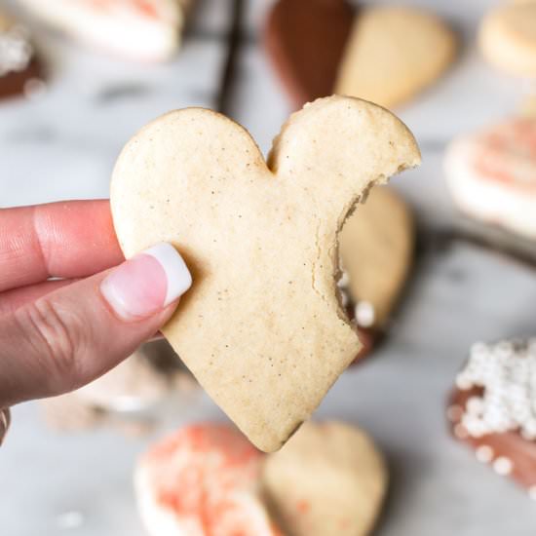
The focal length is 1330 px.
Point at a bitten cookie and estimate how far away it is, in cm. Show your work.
Position in the image: (257, 246)
Opposite edges: (248, 134), (257, 444)
Size in pixels = √((257 − 248)² + (444 − 134)²) = 310 px
Actual size ≈ 6.6 cm
Depth = focal length × actual size ÷ size in pixels = 1330 × 6.6 ÷ 310 = 28.3 cm
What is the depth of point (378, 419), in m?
0.404
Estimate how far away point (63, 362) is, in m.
0.280
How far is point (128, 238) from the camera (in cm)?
28.3
